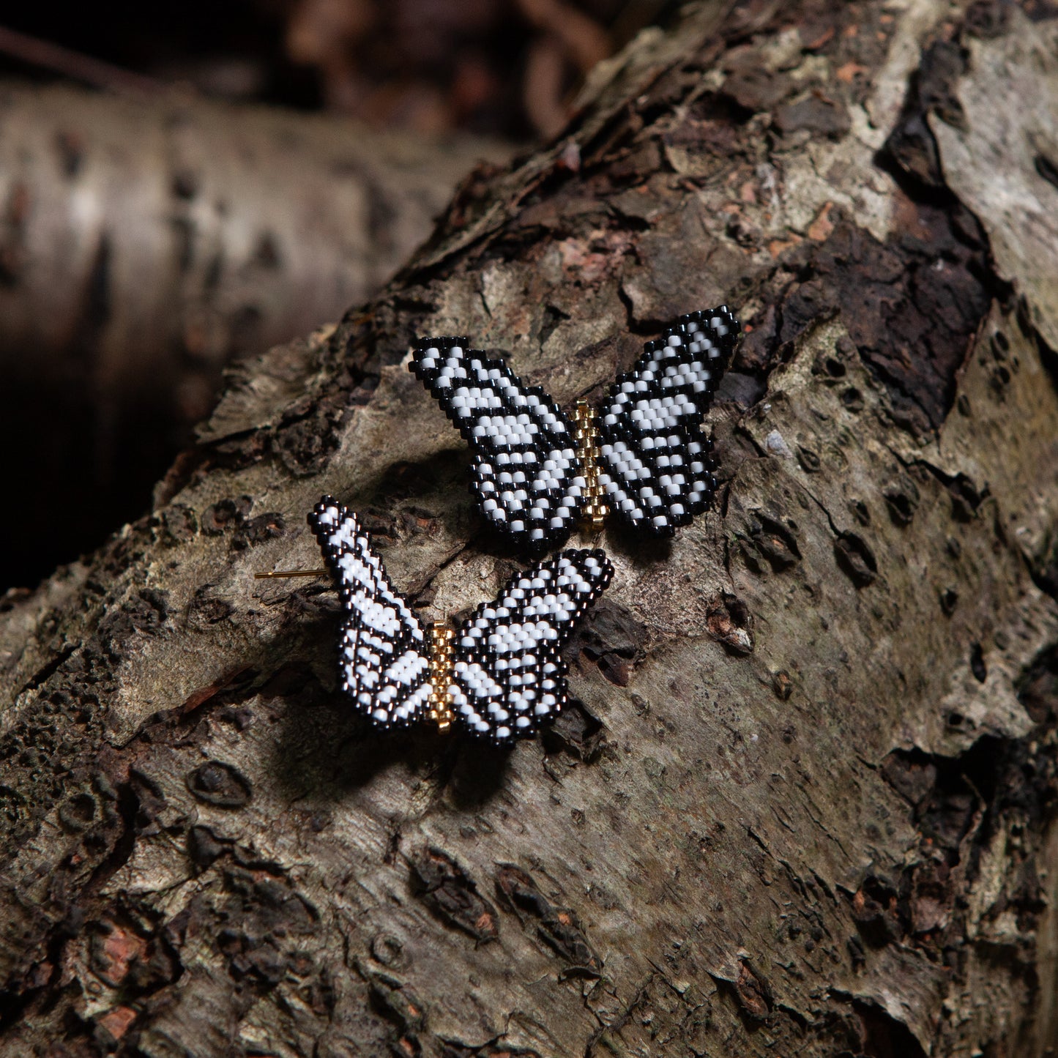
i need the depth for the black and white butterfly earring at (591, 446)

About 6.6 in

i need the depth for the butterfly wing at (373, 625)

About 5.9 in

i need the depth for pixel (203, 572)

About 6.5 in

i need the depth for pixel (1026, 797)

About 6.9 in

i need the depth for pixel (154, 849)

About 5.7 in

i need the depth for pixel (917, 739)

About 6.5 in

